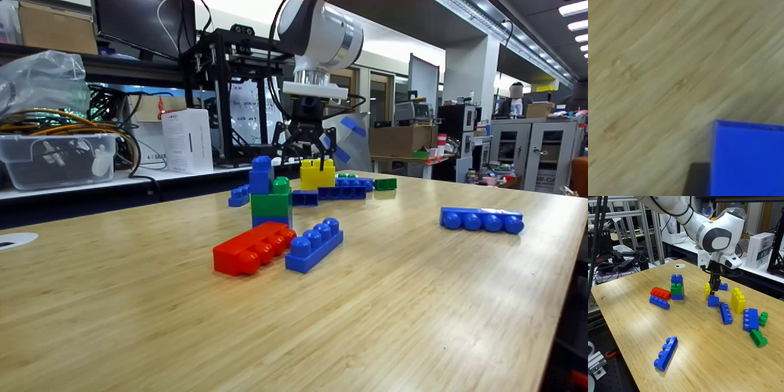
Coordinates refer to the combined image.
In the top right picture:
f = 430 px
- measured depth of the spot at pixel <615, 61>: 24cm
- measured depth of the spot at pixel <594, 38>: 24cm
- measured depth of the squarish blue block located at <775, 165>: 21cm
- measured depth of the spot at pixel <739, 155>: 21cm
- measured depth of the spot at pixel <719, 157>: 21cm
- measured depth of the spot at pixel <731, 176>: 21cm
